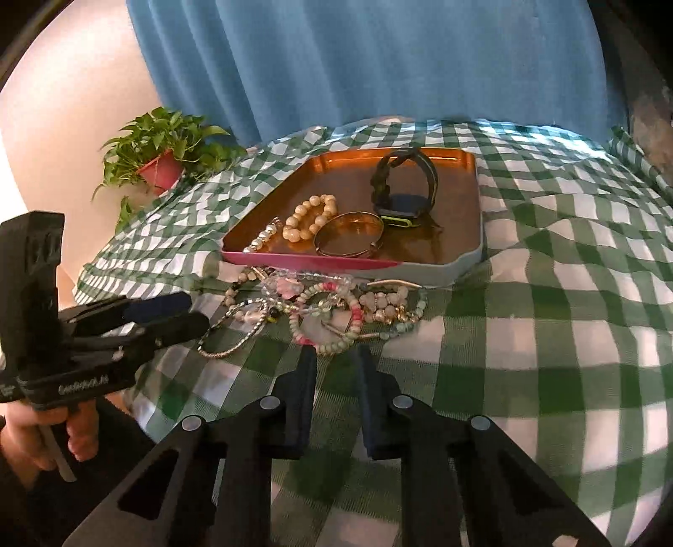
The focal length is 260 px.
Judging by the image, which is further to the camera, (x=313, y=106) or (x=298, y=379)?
(x=313, y=106)

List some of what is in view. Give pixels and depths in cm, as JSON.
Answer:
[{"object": "whole potted plant", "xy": [162, 165], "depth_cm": 54.5}]

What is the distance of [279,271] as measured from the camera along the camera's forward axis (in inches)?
8.25

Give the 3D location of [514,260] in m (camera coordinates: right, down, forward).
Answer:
(0.120, -0.017, 0.143)

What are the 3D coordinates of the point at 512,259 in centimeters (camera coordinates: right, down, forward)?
(11.9, -1.8, 14.4)

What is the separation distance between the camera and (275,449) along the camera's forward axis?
64 mm

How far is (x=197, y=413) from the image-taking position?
0.137m

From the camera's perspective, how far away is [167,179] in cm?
58.2

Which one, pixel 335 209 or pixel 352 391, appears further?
pixel 335 209

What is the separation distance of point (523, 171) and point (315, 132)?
47.8cm

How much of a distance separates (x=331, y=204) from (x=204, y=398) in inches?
8.43

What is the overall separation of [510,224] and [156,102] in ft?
3.620

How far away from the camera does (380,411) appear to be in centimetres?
7.6

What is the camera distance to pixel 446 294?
15.1 centimetres

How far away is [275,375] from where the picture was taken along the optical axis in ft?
0.478

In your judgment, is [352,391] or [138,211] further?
[138,211]

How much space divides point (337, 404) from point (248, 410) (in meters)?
0.062

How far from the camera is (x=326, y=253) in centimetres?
21.5
